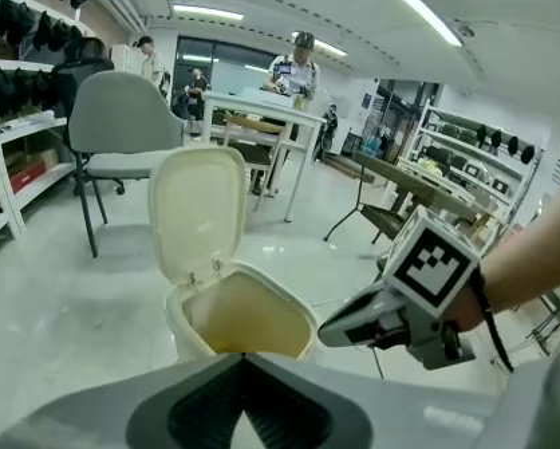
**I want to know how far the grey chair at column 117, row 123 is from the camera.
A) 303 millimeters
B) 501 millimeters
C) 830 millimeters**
B)

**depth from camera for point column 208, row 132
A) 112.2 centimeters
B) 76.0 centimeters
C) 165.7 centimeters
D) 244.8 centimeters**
A)

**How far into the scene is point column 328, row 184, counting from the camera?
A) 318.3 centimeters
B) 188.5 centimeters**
A)

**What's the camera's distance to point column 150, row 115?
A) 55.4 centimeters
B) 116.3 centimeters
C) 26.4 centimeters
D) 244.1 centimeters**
A)

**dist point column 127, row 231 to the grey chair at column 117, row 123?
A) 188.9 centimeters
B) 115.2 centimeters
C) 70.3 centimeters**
C)

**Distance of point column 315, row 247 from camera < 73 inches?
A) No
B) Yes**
B)

